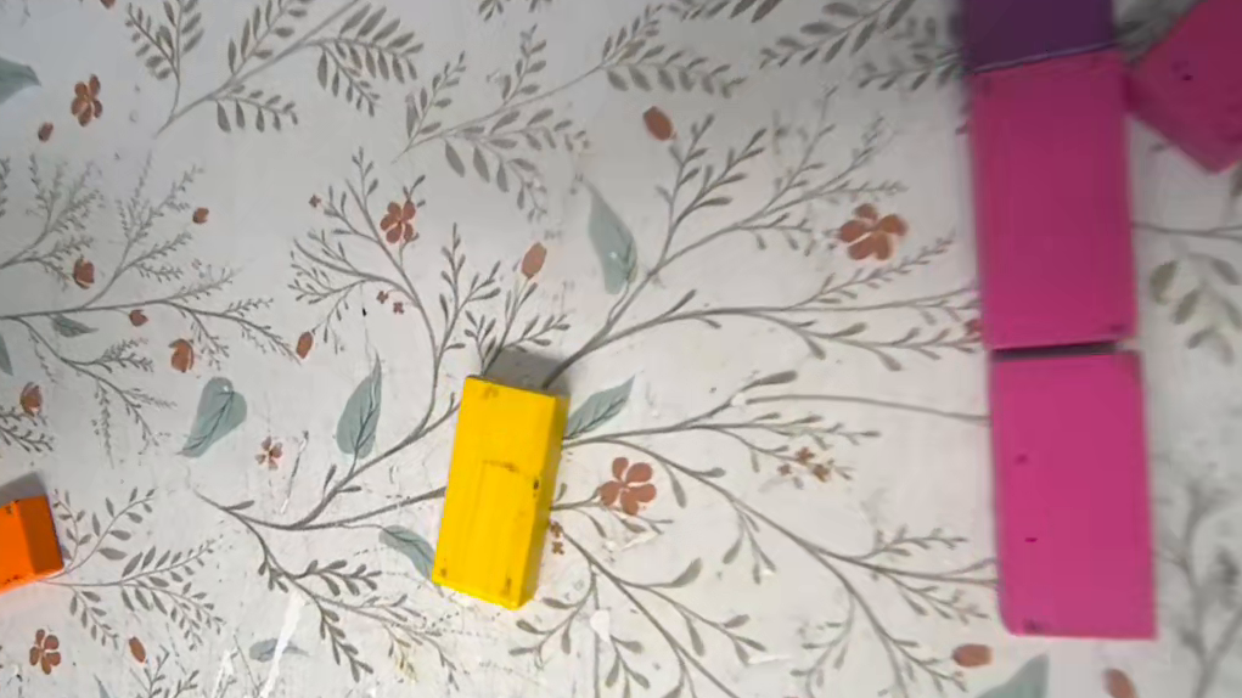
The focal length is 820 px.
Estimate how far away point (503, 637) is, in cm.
25.4
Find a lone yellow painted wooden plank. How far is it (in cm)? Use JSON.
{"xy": [501, 493], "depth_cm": 23.8}
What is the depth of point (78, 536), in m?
0.32
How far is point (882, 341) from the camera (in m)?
0.21
